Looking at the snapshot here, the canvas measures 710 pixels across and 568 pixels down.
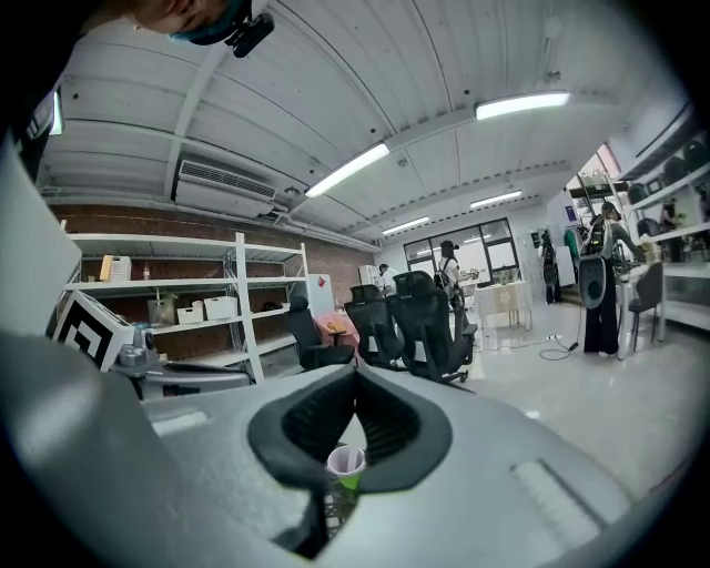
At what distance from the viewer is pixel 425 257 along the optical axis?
4697mm

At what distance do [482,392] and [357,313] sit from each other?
1.406 m

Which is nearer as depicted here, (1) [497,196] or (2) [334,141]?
(2) [334,141]

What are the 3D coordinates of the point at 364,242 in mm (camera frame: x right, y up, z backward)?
(210, 1194, -4840)

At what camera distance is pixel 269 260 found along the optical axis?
103.22 inches

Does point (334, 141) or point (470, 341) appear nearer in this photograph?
point (470, 341)

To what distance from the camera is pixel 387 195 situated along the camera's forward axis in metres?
3.157

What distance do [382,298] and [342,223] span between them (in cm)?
320.1

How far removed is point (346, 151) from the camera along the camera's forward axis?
1.892m

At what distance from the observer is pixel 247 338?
5.341ft

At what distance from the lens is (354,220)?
407.3 cm

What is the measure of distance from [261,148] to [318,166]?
0.832 metres

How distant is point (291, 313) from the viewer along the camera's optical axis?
184.6 cm

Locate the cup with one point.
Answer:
(346, 459)

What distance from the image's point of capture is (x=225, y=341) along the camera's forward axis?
1882mm

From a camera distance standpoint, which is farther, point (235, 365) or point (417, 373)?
point (235, 365)

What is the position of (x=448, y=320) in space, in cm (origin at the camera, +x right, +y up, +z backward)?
(60.6, -24.6, -101.7)

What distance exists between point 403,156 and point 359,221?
2210 mm
